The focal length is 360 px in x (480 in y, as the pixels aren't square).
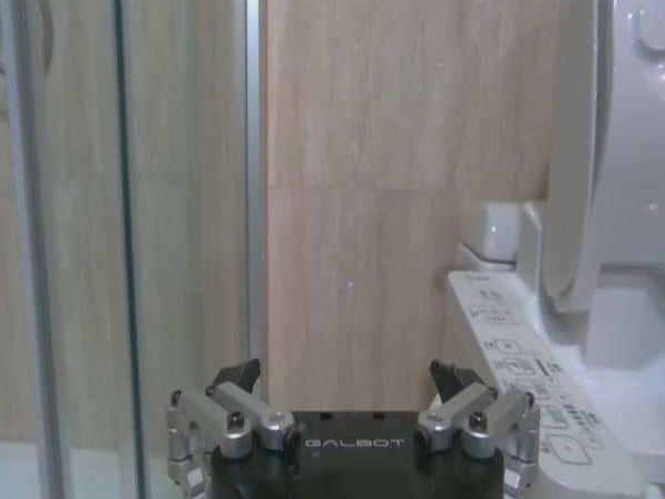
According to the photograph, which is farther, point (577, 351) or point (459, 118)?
point (459, 118)

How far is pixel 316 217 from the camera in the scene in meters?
0.68

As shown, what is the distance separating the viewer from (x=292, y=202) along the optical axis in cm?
67.8

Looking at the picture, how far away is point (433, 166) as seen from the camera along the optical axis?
66.6 centimetres

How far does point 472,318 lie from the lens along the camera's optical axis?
1.193 feet

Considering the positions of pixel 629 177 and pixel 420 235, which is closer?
pixel 629 177

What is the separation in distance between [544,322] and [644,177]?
0.14 meters

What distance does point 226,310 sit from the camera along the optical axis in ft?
1.98

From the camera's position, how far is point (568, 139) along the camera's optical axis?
0.35 m

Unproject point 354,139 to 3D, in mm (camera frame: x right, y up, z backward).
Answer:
(40, 151, -670)

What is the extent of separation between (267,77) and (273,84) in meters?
0.01

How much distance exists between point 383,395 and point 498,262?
30.0 cm

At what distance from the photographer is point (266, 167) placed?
0.69 metres

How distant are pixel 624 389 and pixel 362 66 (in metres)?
0.53

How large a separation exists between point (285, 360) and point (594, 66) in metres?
0.56

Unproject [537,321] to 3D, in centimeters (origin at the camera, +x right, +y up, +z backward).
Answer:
(22.8, -6.0, -40.1)

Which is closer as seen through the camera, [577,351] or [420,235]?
[577,351]

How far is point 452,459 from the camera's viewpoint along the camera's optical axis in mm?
111

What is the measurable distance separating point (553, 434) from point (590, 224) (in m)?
0.17

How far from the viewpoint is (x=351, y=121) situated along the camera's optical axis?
0.67 m

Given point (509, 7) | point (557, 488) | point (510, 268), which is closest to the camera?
point (557, 488)

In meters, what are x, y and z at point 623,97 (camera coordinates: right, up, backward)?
(0.240, 0.094, -0.299)

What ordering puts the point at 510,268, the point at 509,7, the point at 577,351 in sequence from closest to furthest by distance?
the point at 577,351 < the point at 510,268 < the point at 509,7
